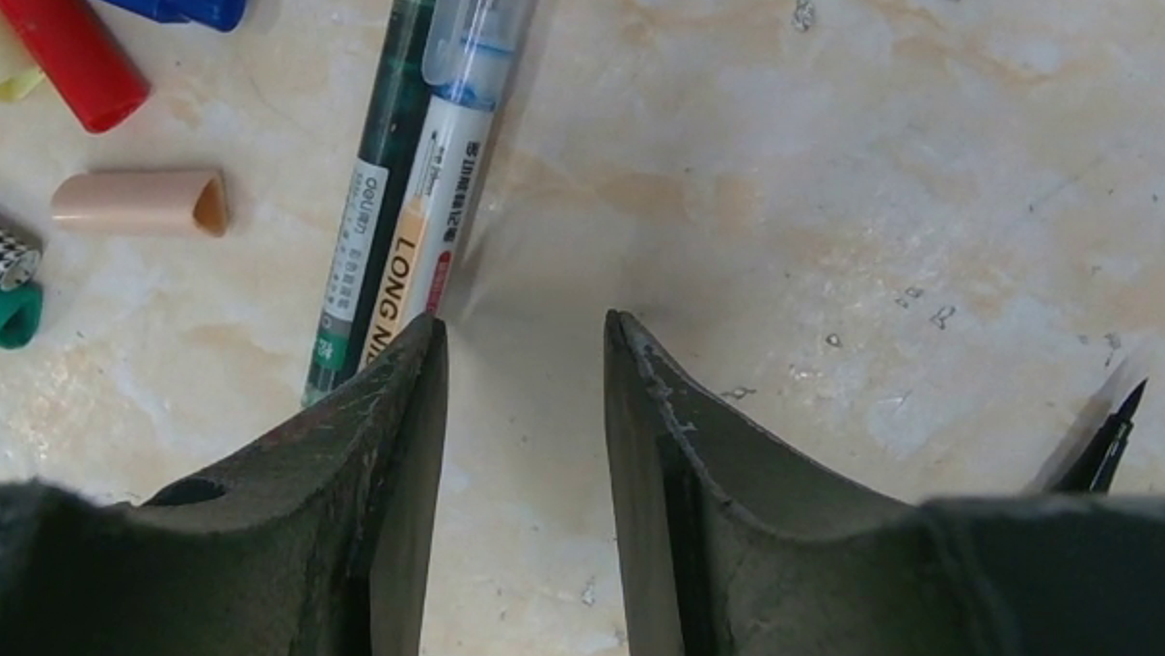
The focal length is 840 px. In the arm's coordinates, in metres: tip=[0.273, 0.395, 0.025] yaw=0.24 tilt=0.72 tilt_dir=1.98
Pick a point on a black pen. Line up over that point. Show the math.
Black pen: pixel (1090, 475)
Where the gripper would land: (533, 318)
Error right in the picture ≈ 0.098 m
Error up in the picture ≈ -0.023 m
Picture right, in the arm's axes = (cos(yaw), sin(yaw)) = (cos(0.24), sin(0.24)) = (0.971, 0.238)
Picture up, in the arm's axes = (-sin(yaw), cos(yaw)) = (-0.238, 0.971)
Move = error right × picture right + error up × picture up = 0.098 × (0.971, 0.238) + (-0.023) × (-0.238, 0.971) = (0.101, 0.001) m
Target = tip + move = (0.273, 0.395) + (0.101, 0.001) = (0.374, 0.396) m
Length of the move = √(0.101² + 0.001²) = 0.101 m
Lined up before the move (within 0.02 m)? 0.101 ≥ 0.02, so no
